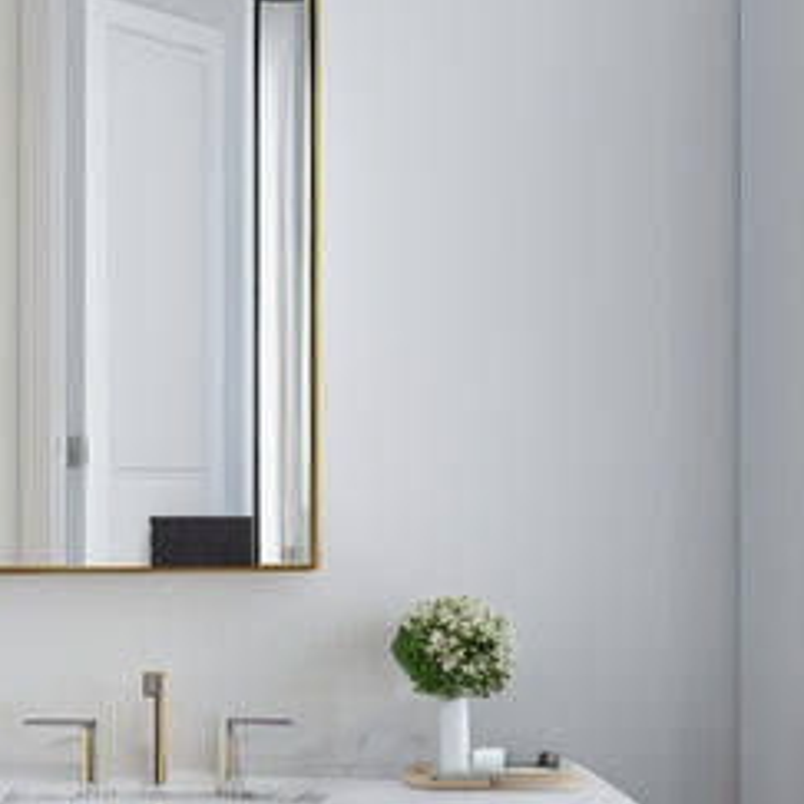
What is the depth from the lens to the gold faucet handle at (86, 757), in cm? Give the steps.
Edge pixels: (21, 722), (97, 722)
Physical size parallel to the image plane ~ 12.1 cm
Apparent size = 97 - 21 = 76 px
Focal length ~ 2100 px
Distance = focal length * physical size / apparent size = 2100 * 12.1 / 76 = 334.3 cm
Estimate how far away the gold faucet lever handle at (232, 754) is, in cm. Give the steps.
Edge pixels: (237, 714), (237, 796)
Physical size parallel to the image plane ~ 13.4 cm
Apparent size = 796 - 714 = 82 px
Distance = focal length * physical size / apparent size = 2100 * 13.4 / 82 = 343.2 cm
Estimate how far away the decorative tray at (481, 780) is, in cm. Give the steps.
Edge pixels: (403, 776), (578, 780)
Physical size parallel to the image plane ~ 27.3 cm
Apparent size = sqrt((578 - 403)**2 + (780 - 776)**2) = 175 px
Distance = focal length * physical size / apparent size = 2100 * 27.3 / 175 = 327.6 cm
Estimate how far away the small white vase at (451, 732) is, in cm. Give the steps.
Edge pixels: (455, 696), (452, 779)
Physical size parallel to the image plane ~ 13.1 cm
Apparent size = sqrt((455 - 452)**2 + (779 - 696)**2) = 83 px
Distance = focal length * physical size / apparent size = 2100 * 13.1 / 83 = 331.4 cm
